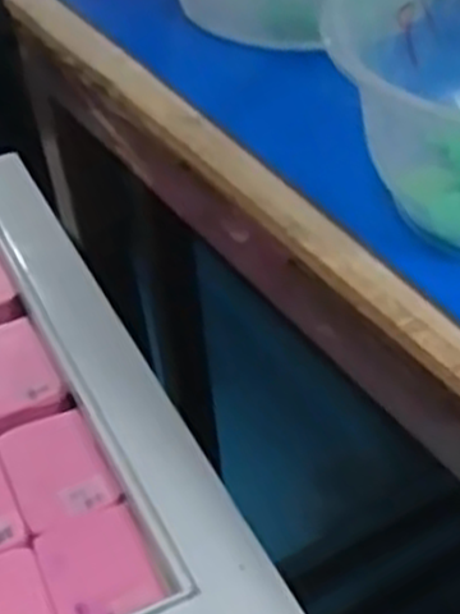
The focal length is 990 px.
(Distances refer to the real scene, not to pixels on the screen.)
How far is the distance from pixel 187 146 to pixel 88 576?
0.191 meters

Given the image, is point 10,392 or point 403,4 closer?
point 403,4

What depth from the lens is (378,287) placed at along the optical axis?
30.4cm

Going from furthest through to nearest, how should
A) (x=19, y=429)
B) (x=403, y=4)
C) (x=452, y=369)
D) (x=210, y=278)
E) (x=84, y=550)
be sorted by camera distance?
1. (x=210, y=278)
2. (x=19, y=429)
3. (x=84, y=550)
4. (x=403, y=4)
5. (x=452, y=369)

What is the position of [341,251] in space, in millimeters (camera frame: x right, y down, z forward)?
(36, -18, 317)

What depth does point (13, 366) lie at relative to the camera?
21.41 inches

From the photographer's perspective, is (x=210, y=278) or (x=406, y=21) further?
(x=210, y=278)

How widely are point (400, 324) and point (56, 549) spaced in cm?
22.8

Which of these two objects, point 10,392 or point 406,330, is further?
point 10,392

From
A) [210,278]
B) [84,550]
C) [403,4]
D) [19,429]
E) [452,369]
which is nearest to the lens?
[452,369]

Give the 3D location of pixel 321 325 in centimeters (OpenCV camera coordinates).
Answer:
(3.3, 0.7, 35.2)

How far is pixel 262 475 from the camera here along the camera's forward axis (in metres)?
1.356

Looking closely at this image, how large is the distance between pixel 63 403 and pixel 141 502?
8.0 centimetres

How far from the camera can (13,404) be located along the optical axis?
0.522 m

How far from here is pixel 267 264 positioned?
36.8 centimetres

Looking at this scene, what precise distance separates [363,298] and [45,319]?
1.016 ft

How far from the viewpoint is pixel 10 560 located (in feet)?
1.465

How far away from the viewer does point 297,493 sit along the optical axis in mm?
1349

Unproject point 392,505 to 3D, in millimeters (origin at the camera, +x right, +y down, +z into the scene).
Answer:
(184, 225, 1097)

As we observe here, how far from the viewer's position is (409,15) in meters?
0.348

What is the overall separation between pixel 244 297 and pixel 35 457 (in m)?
0.842

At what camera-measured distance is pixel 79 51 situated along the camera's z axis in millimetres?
454

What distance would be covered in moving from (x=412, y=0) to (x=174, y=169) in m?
0.115
